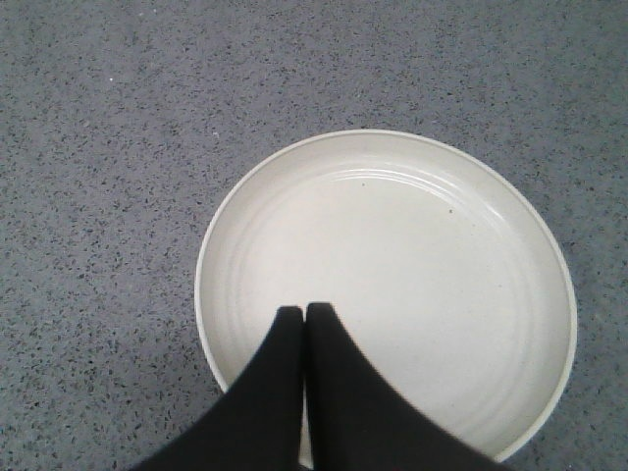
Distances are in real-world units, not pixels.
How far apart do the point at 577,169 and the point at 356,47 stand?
0.607ft

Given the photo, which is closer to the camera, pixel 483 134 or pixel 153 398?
pixel 153 398

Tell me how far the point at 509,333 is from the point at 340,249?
0.10 m

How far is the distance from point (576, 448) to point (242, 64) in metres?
0.33

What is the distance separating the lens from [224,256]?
0.899ft

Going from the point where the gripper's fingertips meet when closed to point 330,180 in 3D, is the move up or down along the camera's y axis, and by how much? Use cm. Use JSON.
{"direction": "up", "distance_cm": 5.3}

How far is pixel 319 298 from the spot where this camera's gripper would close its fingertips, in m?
0.16

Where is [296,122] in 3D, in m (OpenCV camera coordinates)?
(-0.003, -0.067, 0.349)

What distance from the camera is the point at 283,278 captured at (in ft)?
0.92

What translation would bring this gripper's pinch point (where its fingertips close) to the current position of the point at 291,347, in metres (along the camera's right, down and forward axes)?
(-0.002, -0.004, -0.026)

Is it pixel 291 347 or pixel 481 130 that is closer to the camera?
pixel 291 347

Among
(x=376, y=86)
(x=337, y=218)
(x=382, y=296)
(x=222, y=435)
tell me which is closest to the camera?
(x=222, y=435)

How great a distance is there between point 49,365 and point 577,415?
0.27 m

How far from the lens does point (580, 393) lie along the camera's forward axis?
0.25m

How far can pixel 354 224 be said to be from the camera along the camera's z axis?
0.30m

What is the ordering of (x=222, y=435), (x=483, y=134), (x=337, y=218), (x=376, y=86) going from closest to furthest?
(x=222, y=435)
(x=337, y=218)
(x=483, y=134)
(x=376, y=86)

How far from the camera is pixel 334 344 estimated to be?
0.312ft

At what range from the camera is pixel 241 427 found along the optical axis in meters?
0.07

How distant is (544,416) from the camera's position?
22.1 centimetres

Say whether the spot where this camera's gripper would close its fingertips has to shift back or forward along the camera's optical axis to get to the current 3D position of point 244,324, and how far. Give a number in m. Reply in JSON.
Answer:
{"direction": "forward", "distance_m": 0.144}

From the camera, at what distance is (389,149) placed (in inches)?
12.24

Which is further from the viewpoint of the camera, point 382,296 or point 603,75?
point 603,75

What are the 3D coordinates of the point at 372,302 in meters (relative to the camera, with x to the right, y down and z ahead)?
(0.040, 0.049, 0.275)

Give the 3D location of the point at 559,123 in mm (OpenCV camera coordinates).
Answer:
(184, -66, 349)

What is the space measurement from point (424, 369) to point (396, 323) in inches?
1.08

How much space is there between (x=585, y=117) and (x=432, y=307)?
7.71 inches

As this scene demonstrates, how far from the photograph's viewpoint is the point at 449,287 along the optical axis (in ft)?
0.91
